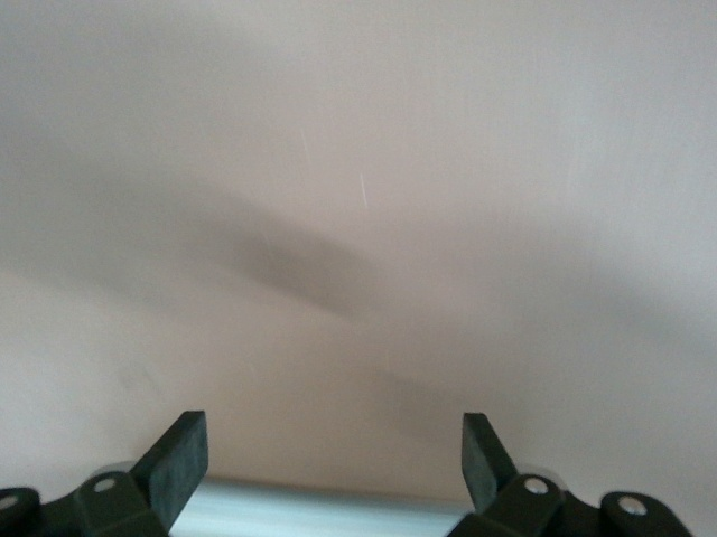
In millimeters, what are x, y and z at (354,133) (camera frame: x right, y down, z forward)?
(-4, -68, 210)

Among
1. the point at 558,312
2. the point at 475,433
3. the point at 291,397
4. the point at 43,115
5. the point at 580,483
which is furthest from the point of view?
the point at 580,483

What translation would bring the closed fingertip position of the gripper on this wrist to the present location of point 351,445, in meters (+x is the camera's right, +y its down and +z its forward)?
(0.003, 0.053, 0.125)

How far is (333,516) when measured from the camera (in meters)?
0.29

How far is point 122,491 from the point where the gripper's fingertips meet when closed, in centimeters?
7.9

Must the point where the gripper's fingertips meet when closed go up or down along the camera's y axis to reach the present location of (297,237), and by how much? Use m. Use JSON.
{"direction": "up", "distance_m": 0.081}

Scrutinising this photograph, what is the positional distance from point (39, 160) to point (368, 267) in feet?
0.57

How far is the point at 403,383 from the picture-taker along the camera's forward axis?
0.880 ft

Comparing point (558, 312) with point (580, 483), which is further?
point (580, 483)

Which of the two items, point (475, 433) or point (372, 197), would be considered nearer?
point (475, 433)

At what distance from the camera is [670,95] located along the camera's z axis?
20.2 cm

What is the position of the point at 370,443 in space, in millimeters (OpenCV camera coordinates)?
(5, 113, 288)

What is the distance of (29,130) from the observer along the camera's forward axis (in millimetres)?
211

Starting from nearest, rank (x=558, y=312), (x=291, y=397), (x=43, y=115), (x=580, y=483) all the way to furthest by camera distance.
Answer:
1. (x=43, y=115)
2. (x=558, y=312)
3. (x=291, y=397)
4. (x=580, y=483)

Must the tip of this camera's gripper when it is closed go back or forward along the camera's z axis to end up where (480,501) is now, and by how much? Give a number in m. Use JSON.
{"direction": "back", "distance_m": 0.038}

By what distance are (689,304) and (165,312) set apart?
0.984ft

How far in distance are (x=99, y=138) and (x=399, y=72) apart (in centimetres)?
15.0

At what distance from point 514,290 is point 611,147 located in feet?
0.28

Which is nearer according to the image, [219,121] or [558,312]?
[219,121]

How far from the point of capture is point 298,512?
0.29 metres

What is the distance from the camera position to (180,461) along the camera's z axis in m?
0.13

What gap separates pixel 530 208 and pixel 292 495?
244 millimetres

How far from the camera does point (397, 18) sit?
19.1 cm

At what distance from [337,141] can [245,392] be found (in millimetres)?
163

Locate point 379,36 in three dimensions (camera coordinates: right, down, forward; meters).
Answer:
(0.008, -0.106, 0.194)

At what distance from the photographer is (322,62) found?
0.20m

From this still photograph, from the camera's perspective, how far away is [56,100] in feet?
0.67
